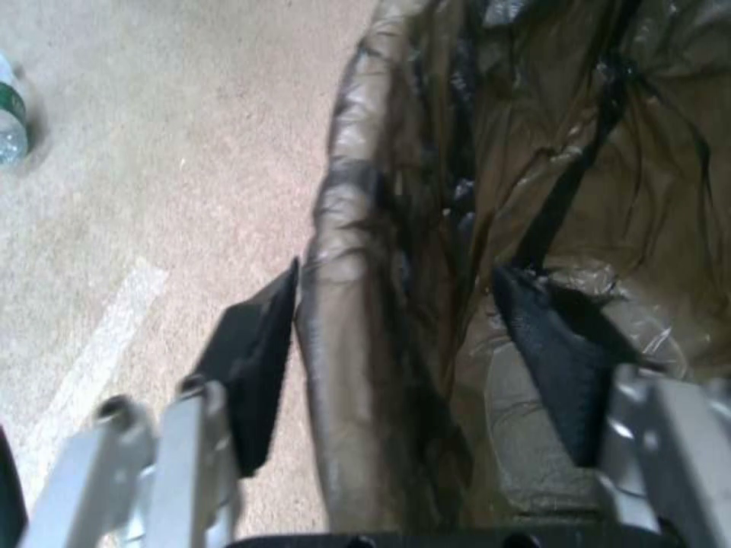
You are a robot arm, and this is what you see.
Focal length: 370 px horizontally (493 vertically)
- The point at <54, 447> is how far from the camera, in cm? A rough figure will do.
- Approx. 40 cm.
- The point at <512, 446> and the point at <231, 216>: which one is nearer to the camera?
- The point at <512, 446>.
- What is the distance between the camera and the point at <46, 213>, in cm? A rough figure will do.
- Approx. 49 cm.
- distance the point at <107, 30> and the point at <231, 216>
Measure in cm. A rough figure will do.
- Approx. 36 cm.
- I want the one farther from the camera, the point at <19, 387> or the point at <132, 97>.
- The point at <132, 97>.
